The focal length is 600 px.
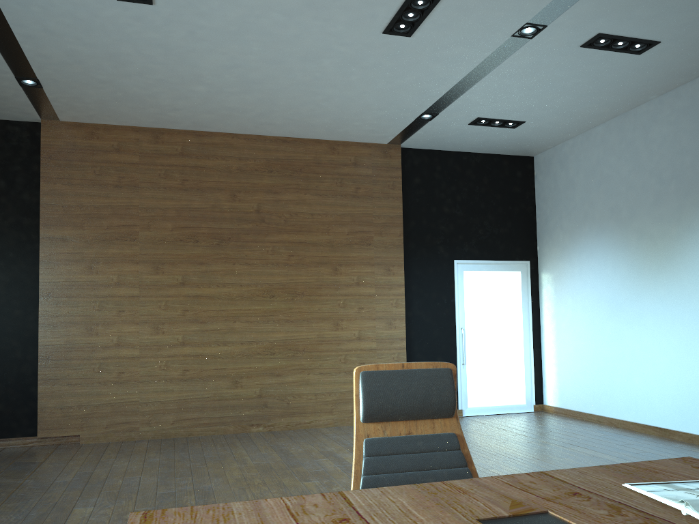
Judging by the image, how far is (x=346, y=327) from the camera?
25.7ft

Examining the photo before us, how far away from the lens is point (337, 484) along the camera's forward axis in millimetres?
4863

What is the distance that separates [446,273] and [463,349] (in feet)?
3.55

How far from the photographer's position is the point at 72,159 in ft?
23.0

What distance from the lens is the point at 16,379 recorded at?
6801 mm

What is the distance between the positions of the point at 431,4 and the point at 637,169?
362 centimetres

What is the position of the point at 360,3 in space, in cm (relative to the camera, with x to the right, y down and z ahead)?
(8, -218, 460)

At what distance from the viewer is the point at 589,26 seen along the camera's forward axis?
5.02 metres

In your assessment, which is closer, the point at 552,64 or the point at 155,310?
the point at 552,64

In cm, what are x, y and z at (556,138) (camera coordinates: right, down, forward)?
(275, -202, 804)

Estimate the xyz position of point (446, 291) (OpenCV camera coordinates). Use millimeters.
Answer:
(1336, 24, 8363)

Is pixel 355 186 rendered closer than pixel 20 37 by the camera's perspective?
No

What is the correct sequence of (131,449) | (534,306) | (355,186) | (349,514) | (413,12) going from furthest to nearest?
(534,306), (355,186), (131,449), (413,12), (349,514)

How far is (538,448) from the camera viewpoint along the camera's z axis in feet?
20.0

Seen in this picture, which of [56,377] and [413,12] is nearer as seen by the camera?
[413,12]

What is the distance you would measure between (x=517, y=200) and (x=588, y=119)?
1698 millimetres

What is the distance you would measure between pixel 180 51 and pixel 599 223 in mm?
5268

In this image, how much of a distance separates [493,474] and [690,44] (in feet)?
13.7

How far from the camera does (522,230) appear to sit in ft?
28.8

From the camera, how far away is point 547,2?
4634 mm

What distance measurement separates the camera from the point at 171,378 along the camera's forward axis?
23.5 ft

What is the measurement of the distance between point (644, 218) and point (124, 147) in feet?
20.0

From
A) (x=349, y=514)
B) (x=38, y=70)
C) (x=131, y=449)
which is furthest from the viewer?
(x=131, y=449)
